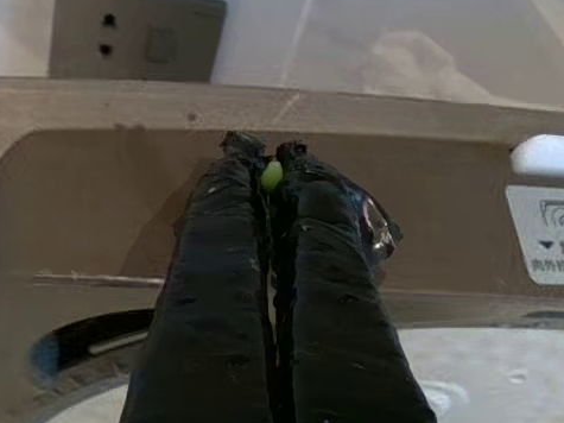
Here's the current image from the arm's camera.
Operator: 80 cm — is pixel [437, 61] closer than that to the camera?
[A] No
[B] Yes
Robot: B
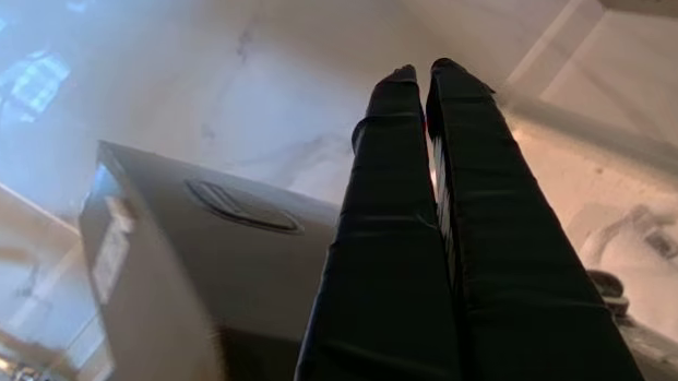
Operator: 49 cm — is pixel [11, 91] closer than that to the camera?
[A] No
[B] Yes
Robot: A
